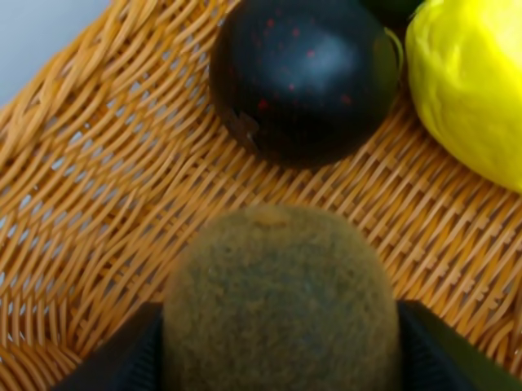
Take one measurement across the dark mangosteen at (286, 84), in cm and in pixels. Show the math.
Real size: about 5.9 cm
Opposite edges: (210, 84), (395, 84)
Size in the image = 395 - 210 = 185 px
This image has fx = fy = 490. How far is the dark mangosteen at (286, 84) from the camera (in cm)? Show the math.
Distance from the camera = focal length * real size / size in the image = 490 * 5.9 / 185 = 15.6 cm
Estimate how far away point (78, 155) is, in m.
0.16
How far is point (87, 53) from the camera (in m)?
0.15
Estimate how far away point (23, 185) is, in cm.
15.2
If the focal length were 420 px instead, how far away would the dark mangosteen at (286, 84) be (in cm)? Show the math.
Distance from the camera = focal length * real size / size in the image = 420 * 5.9 / 185 = 13.4 cm
